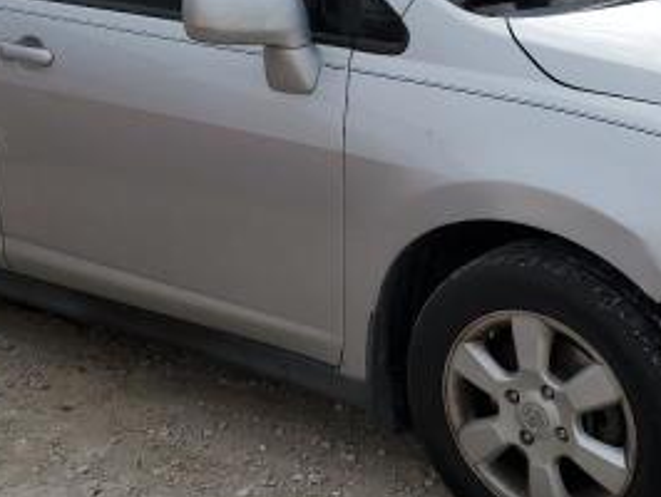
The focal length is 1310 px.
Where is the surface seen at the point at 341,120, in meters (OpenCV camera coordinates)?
(0.02, -0.27, 2.78)

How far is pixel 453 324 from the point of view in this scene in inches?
106

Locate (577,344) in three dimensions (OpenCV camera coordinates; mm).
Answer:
(481, 186, 2534)

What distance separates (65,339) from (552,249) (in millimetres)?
1999

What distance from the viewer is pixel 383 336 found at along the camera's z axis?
9.41 ft

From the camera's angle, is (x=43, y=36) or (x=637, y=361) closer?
(x=637, y=361)

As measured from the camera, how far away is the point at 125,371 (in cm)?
384

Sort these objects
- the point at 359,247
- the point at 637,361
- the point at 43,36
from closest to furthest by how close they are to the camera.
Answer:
the point at 637,361 → the point at 359,247 → the point at 43,36

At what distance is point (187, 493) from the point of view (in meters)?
3.18

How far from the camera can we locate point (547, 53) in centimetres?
257

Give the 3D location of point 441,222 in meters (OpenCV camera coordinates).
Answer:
(0.22, -0.05, 2.65)

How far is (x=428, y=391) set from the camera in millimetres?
2800

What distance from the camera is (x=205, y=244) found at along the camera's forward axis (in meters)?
3.13

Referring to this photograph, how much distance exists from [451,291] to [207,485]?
0.89m

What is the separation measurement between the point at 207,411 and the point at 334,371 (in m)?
0.66

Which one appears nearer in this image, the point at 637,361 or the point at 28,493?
the point at 637,361

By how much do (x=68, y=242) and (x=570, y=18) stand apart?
1484mm

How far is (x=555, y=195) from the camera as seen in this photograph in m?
2.46

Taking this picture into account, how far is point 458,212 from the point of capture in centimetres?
262

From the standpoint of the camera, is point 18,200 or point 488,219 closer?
point 488,219

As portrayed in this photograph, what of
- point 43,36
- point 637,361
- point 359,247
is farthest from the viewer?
point 43,36

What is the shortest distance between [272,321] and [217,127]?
1.53 ft

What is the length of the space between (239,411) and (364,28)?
1216mm
